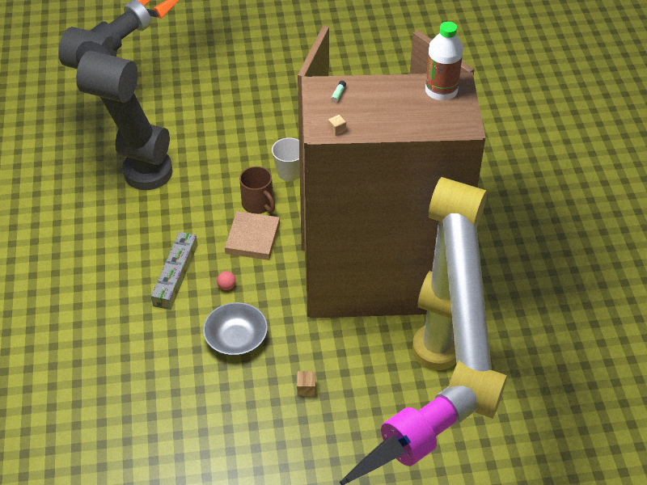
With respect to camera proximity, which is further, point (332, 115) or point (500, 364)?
point (500, 364)

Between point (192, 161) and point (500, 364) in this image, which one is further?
point (192, 161)

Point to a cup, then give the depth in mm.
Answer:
(287,158), 2645 mm

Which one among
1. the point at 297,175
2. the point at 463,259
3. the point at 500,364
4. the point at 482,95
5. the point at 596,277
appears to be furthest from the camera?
the point at 482,95

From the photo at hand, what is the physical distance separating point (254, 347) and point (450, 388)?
57.7 centimetres

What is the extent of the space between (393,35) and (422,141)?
3.625ft

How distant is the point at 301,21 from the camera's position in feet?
9.930

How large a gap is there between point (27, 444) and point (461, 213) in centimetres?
99.1

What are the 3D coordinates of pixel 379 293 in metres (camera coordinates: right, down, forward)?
(0.121, 0.111, 2.298)

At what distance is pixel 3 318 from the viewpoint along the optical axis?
235.3 cm

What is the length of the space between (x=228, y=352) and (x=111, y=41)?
75.5 centimetres

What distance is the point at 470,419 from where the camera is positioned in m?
2.190

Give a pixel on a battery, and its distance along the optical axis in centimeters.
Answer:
(338,91), 201.8 centimeters

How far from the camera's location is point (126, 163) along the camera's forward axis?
261.3 centimetres

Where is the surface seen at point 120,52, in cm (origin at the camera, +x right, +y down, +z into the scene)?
(-56.0, -52.4, 293.9)

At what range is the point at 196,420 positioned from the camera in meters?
2.187

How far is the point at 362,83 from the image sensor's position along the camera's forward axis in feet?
6.740

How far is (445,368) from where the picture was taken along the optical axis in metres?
2.260

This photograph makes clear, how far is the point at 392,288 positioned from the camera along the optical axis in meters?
2.287
